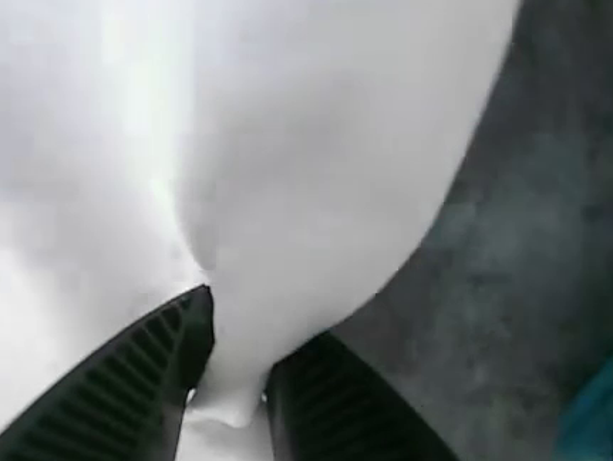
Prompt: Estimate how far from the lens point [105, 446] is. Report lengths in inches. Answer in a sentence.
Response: Looking through the camera, point [105, 446] is about 3.5 inches away.

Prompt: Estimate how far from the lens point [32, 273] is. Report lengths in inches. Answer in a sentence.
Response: Looking through the camera, point [32, 273] is about 5.5 inches away.

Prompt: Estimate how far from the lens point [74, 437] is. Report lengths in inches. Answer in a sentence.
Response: Looking through the camera, point [74, 437] is about 3.5 inches away.

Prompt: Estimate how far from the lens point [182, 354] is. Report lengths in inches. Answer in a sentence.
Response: Looking through the camera, point [182, 354] is about 4.4 inches away.

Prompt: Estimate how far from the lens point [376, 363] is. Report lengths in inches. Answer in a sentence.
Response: Looking through the camera, point [376, 363] is about 6.5 inches away.

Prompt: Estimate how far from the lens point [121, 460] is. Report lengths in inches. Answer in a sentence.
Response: Looking through the camera, point [121, 460] is about 3.4 inches away.

